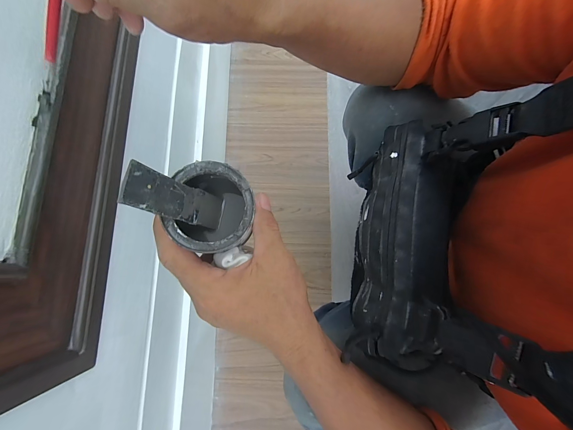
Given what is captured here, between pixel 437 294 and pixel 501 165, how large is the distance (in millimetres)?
138

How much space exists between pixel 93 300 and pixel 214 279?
180 millimetres

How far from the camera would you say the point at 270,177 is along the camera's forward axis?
71.8cm

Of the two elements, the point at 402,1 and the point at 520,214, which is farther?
the point at 402,1

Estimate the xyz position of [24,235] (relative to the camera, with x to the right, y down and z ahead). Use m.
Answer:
(-0.191, 0.015, 0.192)

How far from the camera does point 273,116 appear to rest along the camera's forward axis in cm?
75.6

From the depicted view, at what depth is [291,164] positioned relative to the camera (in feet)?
2.380

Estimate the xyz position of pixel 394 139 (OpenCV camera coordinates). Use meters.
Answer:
(0.112, -0.078, 0.273)

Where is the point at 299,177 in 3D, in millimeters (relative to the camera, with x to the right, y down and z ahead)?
(35, -104, 718)

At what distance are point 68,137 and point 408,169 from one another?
1.064 ft

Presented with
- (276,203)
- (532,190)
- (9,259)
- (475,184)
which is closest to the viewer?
(9,259)

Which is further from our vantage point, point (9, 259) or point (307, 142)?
point (307, 142)

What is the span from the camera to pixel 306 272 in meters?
0.675

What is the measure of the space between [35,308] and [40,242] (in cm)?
5.4

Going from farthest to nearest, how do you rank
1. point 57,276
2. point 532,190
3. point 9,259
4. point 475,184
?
point 475,184
point 57,276
point 532,190
point 9,259

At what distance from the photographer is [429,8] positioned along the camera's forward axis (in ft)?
0.817

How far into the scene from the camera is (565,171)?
0.617 feet

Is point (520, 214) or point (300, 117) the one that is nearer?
point (520, 214)

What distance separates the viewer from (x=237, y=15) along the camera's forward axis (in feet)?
0.564

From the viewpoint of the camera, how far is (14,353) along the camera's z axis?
7.71 inches

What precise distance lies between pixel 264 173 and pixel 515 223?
570 millimetres

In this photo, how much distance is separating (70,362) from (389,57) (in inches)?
16.37

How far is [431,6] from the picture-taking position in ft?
0.816
